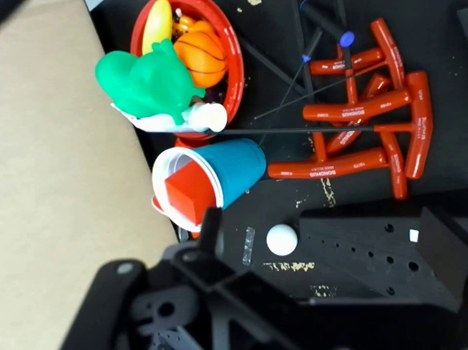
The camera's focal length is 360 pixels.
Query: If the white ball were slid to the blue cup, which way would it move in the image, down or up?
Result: up
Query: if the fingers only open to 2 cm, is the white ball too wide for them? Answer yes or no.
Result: yes
